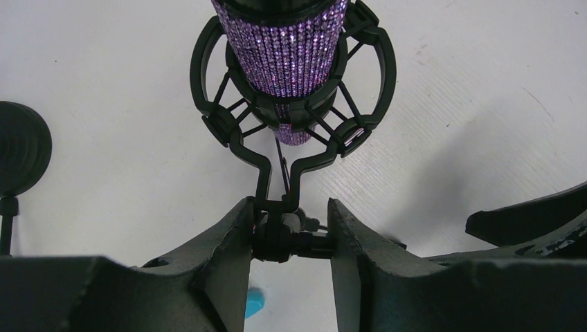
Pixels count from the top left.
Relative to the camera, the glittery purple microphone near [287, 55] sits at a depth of 92 mm.
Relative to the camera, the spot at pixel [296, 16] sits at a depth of 78 mm.
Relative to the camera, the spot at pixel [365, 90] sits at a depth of 319 mm.
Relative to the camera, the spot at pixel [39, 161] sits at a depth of 327 mm.
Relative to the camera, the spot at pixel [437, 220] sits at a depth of 302 mm.
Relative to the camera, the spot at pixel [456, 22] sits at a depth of 317 mm.
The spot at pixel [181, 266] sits 67 mm from the camera.
